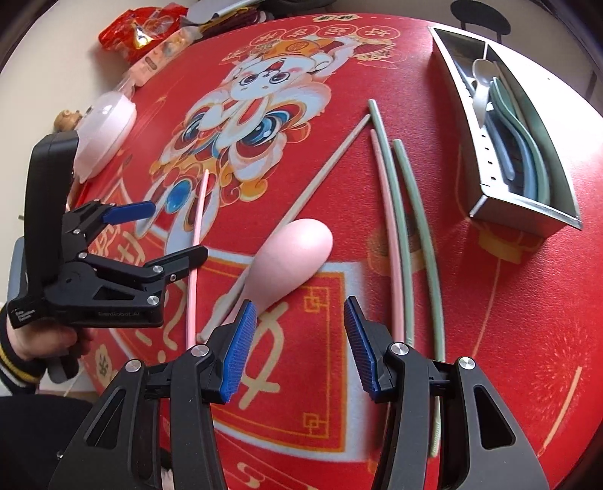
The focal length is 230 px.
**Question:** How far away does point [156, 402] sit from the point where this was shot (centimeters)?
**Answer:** From the viewpoint of this photo, point [156, 402] is 6.1 centimeters away.

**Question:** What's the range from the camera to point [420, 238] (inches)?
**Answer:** Along the camera's viewing axis, point [420, 238] is 5.1 inches out.

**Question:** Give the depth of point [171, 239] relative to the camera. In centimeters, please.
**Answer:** In camera coordinates, point [171, 239] has a depth of 19.7 centimeters.

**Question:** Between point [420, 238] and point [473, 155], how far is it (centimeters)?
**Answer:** In the real scene, point [473, 155] and point [420, 238] are separated by 6.9 centimeters, point to point.

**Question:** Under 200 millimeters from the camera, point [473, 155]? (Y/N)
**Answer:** Y

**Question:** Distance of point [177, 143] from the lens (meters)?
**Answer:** From the lens, point [177, 143] is about 0.250 meters away.

